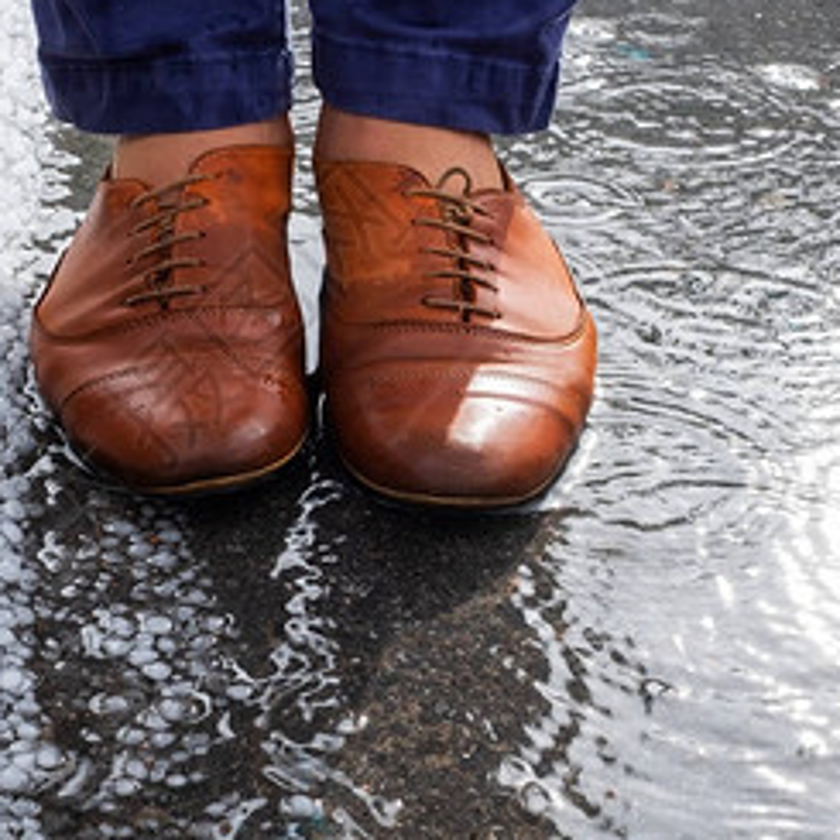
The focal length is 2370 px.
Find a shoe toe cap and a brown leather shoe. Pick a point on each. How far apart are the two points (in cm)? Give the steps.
Shoe toe cap: pixel (454, 437), depth ≈ 89.2 cm
Brown leather shoe: pixel (180, 330), depth ≈ 92.9 cm
Offset across the image ≈ 11.1 cm
Depth offset = 92.9 - 89.2 = 3.7 cm
Straight-line distance = √(offset across the image² + depth offset²) = √(11.1² + 3.7²) = 11.7 cm
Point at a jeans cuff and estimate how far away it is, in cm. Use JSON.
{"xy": [169, 90], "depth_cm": 94.5}
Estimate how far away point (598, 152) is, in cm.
112.6
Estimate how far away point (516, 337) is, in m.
0.927
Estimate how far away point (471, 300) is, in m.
0.934
